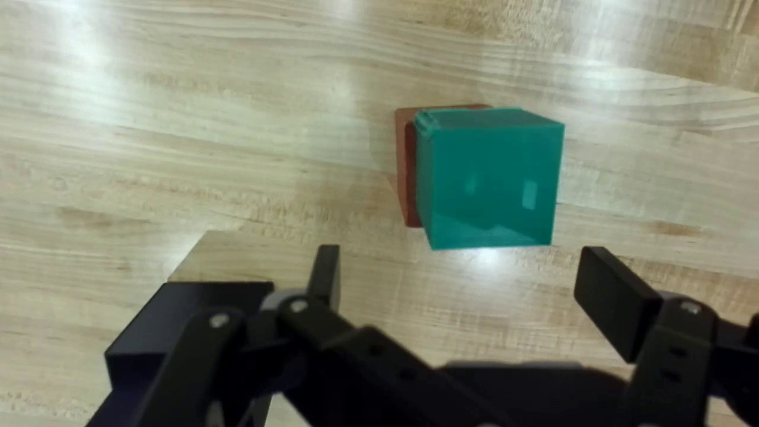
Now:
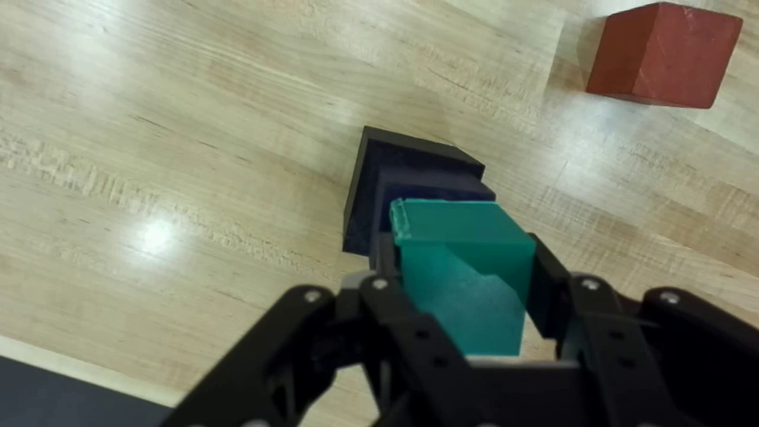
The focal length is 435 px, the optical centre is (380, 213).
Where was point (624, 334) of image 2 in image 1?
on the gripper
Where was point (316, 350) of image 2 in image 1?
on the gripper
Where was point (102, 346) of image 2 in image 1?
out of view
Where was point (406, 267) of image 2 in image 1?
moved
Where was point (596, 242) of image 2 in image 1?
[466, 341]
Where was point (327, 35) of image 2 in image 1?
[89, 203]
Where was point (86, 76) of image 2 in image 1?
out of view
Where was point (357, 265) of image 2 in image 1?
hidden
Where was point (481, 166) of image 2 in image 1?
hidden
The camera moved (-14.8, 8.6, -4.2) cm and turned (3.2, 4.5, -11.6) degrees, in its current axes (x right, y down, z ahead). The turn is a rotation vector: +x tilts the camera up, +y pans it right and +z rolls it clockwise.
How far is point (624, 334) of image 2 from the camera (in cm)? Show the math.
Match in image 1: it moves with the camera, so can't triangulate
Estimated depth ≈ 9.6 cm
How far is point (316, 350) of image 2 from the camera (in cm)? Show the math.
Match in image 1: it moves with the camera, so can't triangulate
Estimated depth ≈ 11.1 cm
